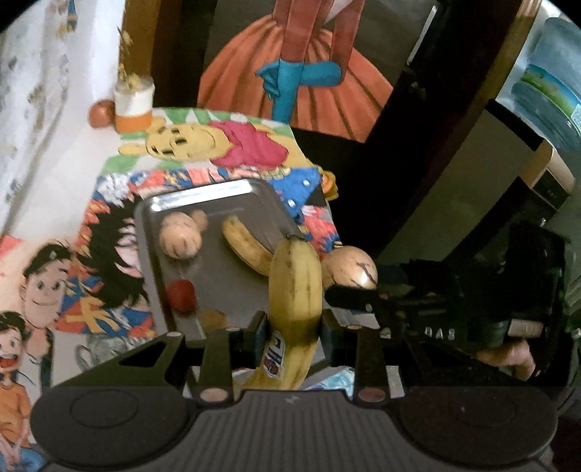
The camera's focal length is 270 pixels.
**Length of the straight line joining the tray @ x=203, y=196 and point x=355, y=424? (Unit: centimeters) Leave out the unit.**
36.2

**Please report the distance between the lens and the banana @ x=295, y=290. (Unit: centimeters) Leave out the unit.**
12.8

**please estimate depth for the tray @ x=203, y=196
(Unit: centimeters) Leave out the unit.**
36.2

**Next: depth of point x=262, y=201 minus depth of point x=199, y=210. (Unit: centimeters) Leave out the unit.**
6.7

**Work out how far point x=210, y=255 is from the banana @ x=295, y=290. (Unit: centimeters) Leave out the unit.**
21.0

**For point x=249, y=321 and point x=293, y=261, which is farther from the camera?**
point x=249, y=321

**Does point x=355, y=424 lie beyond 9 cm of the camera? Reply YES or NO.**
NO

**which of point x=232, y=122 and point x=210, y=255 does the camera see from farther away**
point x=232, y=122

